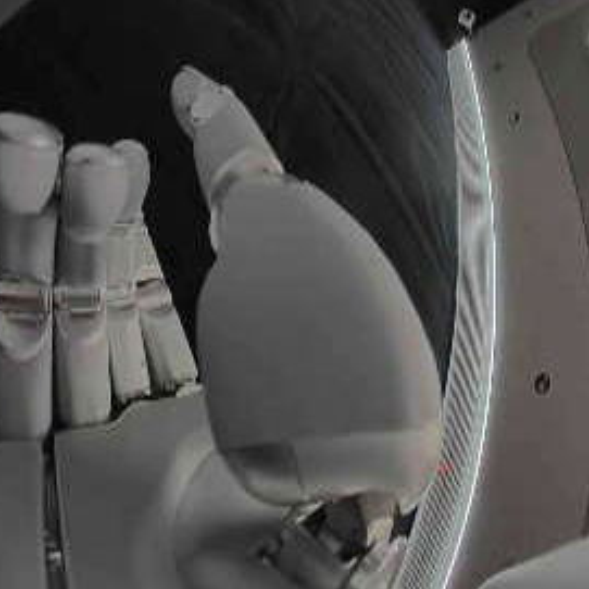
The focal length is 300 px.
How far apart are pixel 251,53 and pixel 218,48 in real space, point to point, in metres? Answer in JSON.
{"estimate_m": 0.117}
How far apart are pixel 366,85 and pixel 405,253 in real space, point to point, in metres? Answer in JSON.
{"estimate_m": 0.589}
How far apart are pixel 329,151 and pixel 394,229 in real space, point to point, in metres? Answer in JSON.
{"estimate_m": 0.411}
